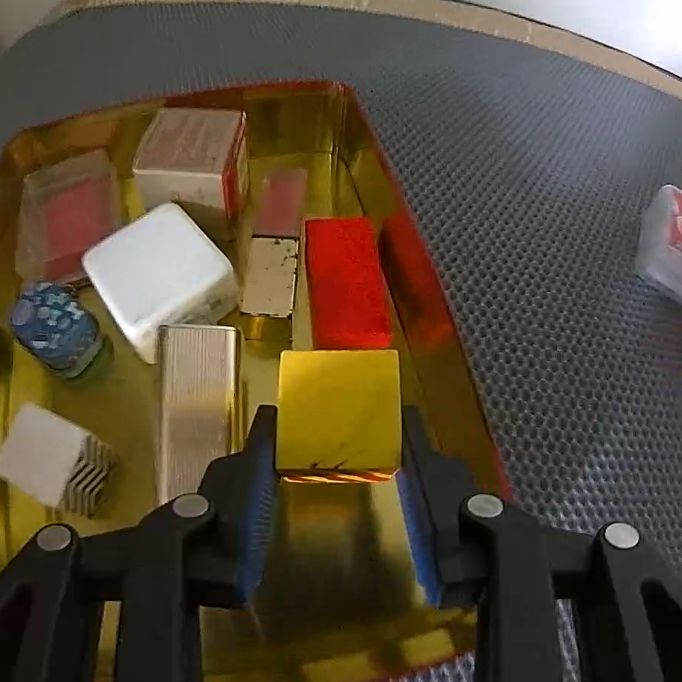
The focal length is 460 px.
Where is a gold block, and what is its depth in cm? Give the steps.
Position in the image: (339, 410)
Edge pixels: (338, 350), (338, 477)
Size in pixels = 477 - 350 = 127 px
Physical size ~ 3.1 cm
Distance = focal length * physical size / size in pixels = 460 * 3.1 / 127 = 11.2 cm
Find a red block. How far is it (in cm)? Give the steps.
Position in the image: (347, 281)
Edge pixels: (309, 289), (385, 280)
Size in pixels = sqrt((385 - 309)**2 + (289 - 280)**2) = 77 px
Physical size ~ 3.1 cm
Distance = focal length * physical size / size in pixels = 460 * 3.1 / 77 = 18.5 cm
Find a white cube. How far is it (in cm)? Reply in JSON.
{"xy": [161, 277], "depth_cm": 16.4}
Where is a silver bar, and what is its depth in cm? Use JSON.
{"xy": [195, 414], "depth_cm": 13.7}
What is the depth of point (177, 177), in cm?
17.9
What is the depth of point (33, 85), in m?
0.289
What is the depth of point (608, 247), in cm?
23.6
